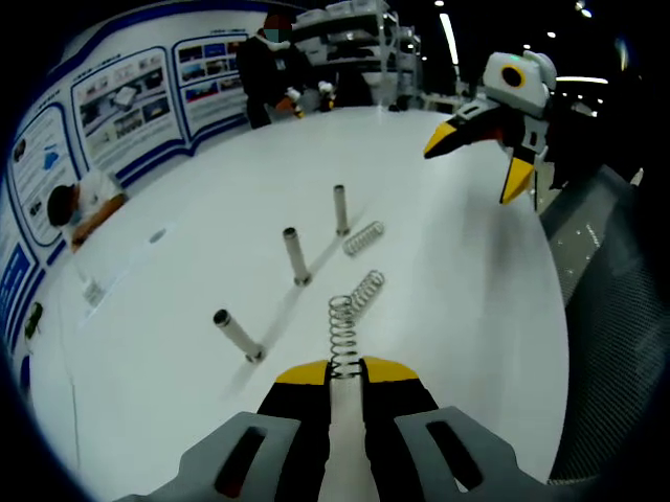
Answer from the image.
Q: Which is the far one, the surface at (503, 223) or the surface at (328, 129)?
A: The surface at (328, 129).
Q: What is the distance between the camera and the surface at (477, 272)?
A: 19.6 centimeters.
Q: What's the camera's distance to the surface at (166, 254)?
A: 26.1 centimeters.
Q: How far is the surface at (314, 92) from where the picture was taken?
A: 120.5 centimeters.
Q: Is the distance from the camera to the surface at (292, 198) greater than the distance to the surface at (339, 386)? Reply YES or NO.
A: YES.
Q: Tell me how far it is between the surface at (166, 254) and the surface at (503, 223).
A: 49.3 centimeters.
